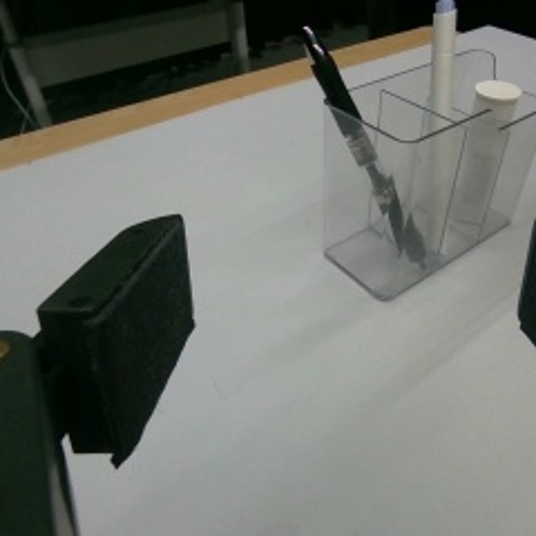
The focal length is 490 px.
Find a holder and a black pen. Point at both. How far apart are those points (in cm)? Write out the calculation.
Holder: pixel (454, 155), depth ≈ 23.7 cm
Black pen: pixel (324, 70), depth ≈ 23.9 cm
Offset in the image plane ≈ 7.6 cm
Depth offset = 23.9 − 23.7 = 0.2 cm
Total distance = √(offset in the image plane² + depth offset²) = √(7.6² + 0.2²) = 7.6 cm
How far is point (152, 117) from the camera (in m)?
0.492
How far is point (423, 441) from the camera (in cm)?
21.7
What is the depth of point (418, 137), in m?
0.258
